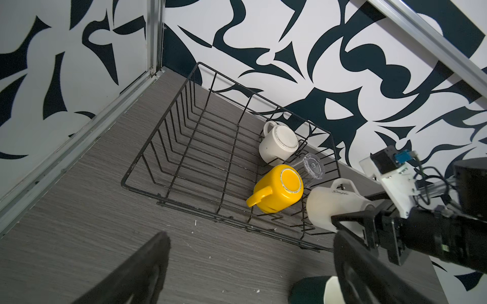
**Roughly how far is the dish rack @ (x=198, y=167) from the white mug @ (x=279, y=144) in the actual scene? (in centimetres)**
roughly 21 centimetres

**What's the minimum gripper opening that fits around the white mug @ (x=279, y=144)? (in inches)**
I'd say 4 inches.

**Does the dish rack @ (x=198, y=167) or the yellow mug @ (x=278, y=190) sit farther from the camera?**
The dish rack, by depth.

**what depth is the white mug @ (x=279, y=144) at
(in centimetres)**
It's about 43 centimetres away.

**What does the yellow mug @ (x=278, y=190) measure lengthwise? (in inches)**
Looks like 4 inches.

